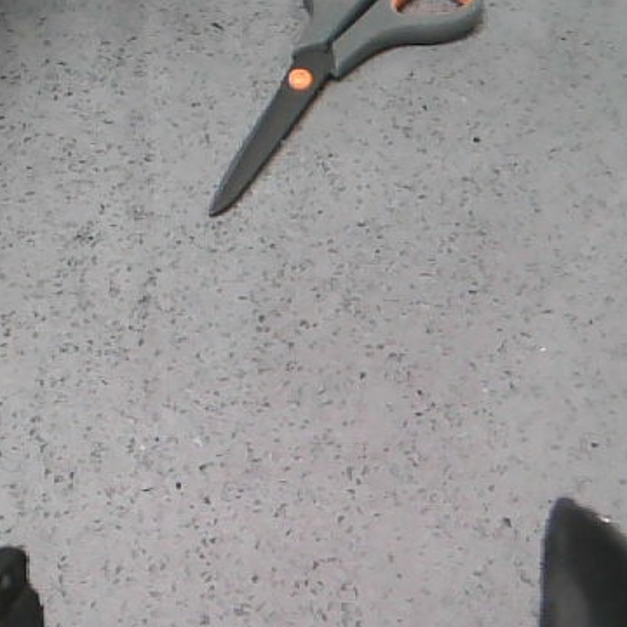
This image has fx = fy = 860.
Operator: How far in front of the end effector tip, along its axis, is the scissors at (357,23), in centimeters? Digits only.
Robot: 32.2
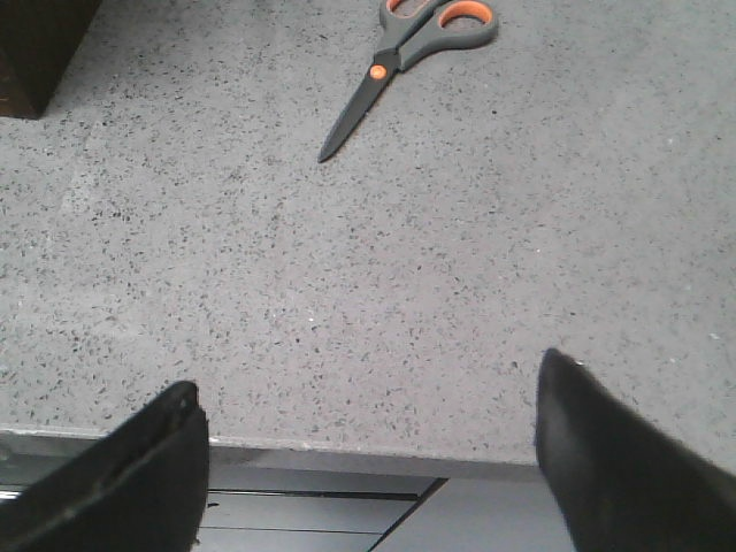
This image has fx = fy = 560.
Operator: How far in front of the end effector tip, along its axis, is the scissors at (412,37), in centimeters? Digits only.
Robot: 31.9
